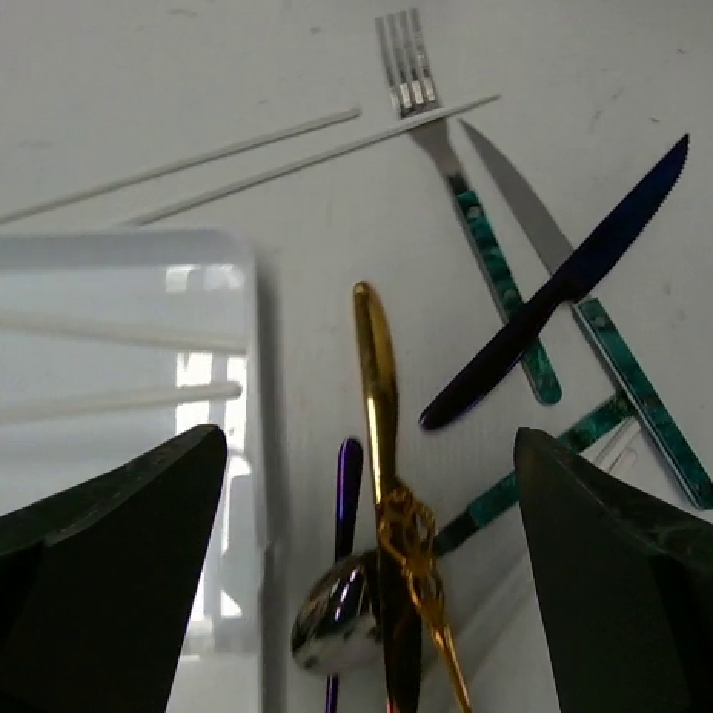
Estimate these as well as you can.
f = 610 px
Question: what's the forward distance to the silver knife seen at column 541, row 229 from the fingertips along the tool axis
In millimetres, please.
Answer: 180 millimetres.

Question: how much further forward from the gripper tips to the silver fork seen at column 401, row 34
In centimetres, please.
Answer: 27.2 centimetres.

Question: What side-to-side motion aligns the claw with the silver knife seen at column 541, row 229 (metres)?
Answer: 0.085 metres right.

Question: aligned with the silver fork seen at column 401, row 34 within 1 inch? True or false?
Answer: True.

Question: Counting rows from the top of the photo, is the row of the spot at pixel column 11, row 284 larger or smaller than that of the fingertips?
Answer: Smaller.

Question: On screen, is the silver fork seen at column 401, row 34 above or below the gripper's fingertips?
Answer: Above.

